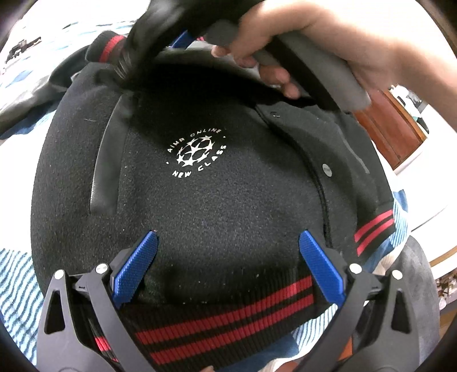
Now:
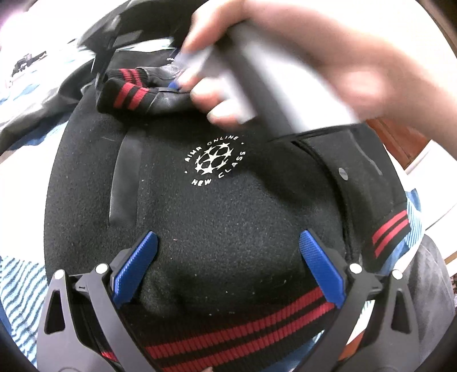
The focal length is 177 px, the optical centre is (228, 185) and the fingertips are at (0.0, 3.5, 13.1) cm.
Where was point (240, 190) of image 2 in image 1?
[217, 184]
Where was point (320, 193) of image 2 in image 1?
[301, 188]
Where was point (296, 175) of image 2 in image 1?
[276, 170]
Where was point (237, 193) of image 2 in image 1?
[214, 187]
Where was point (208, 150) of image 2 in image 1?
[190, 142]
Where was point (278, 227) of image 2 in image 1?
[254, 220]
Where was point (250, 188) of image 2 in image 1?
[227, 182]
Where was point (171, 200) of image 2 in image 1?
[151, 190]
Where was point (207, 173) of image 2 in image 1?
[188, 165]
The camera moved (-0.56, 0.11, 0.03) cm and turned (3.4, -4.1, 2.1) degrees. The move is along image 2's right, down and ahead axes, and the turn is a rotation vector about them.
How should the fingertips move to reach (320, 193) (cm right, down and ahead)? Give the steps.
In image 1: (301, 188)
Lens distortion: too large to triangulate
Depth ≈ 13.6 cm
Right of the camera ≈ 7.8 cm
Down from the camera ≈ 0.7 cm
From the fingertips = (right, down, depth) - fingertips = (7.8, 0.7, 13.6) - (0.0, 3.5, 13.1) = (7.8, -2.8, 0.5) cm
Would closing now pinch that exact spot? no
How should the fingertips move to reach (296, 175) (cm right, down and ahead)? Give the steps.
In image 1: (276, 170)
Lens distortion: small
Without the rotation = (276, 170) rotated by (-3.4, 4.1, -2.1) degrees = (289, 178)
Shift in x = 289 - 296 = -7 px, too small to triangulate
Depth ≈ 13.9 cm
Right of the camera ≈ 5.6 cm
Down from the camera ≈ -0.8 cm
From the fingertips = (right, down, depth) - fingertips = (5.6, -0.8, 13.9) - (0.0, 3.5, 13.1) = (5.6, -4.3, 0.8) cm
Would closing now pinch that exact spot? no
